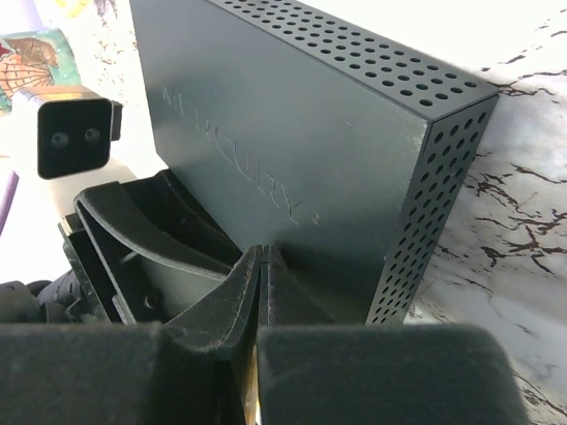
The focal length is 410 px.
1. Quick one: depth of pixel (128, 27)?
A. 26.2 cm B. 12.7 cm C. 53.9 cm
A.
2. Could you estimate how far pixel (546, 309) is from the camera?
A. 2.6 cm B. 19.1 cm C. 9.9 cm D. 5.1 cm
C.
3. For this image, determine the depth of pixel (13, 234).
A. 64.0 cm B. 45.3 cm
A.
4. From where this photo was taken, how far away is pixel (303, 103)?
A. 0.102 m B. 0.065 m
A.
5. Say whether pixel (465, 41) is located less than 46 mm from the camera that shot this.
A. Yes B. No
B.
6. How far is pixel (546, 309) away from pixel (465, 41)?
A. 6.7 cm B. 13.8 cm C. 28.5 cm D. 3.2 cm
A.
